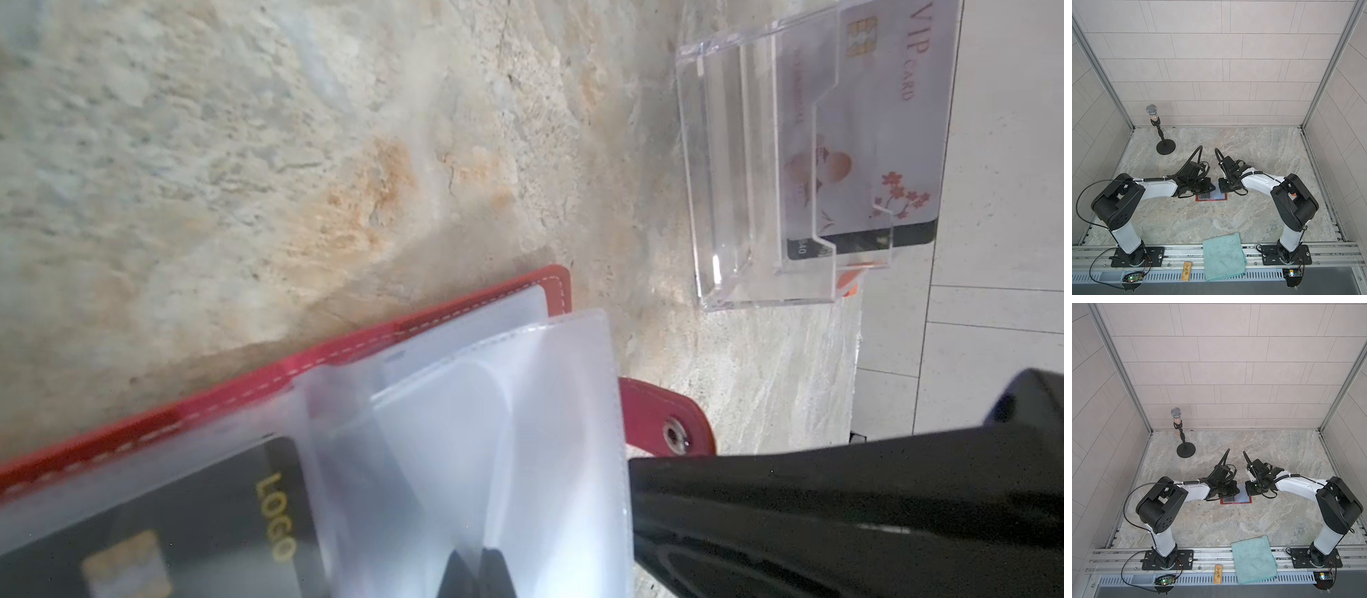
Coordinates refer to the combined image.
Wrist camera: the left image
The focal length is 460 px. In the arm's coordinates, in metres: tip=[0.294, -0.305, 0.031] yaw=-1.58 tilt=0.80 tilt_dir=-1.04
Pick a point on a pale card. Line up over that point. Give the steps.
Pale card: pixel (867, 105)
Spot straight below the gripper: (427, 542)
Error right in the image ≈ 0.184 m
Error up in the image ≈ 0.117 m
Image right, in the arm's axes = (cos(yaw), sin(yaw)) = (cos(-1.58), sin(-1.58)) = (-0.009, -1.000)
Image up, in the arm's axes = (-sin(yaw), cos(yaw)) = (1.000, -0.009)
Move = error right × image right + error up × image up = 0.184 × (-0.009, -1.000) + 0.117 × (1.000, -0.009) = (0.115, -0.185) m
Goal = tip + move = (0.294, -0.305) + (0.115, -0.185) = (0.409, -0.490) m
Distance to move = √(0.115² + (-0.185)²) = 0.218 m
Lined up to begin with (within 0.02 m)? 0.218 ≥ 0.02, so no
